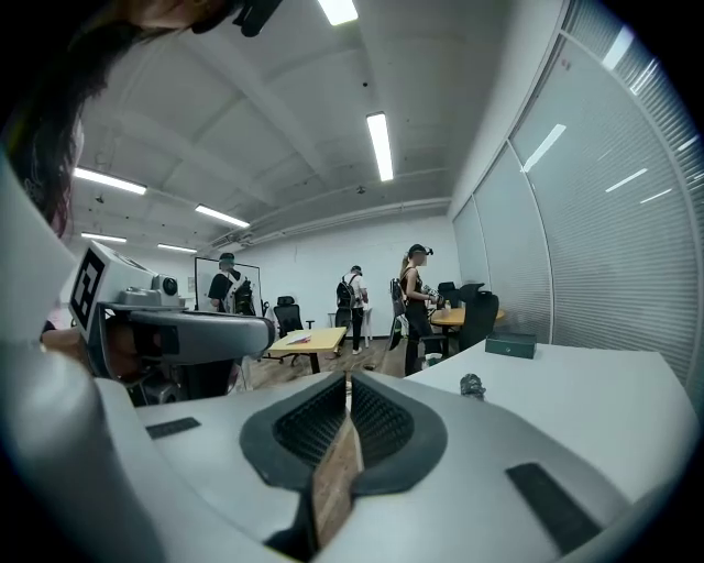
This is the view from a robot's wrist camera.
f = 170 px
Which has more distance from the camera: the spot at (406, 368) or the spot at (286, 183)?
The spot at (286, 183).
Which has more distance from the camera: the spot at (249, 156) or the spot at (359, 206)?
The spot at (359, 206).
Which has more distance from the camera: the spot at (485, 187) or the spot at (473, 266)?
The spot at (473, 266).
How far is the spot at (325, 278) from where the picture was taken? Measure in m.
3.59 m.
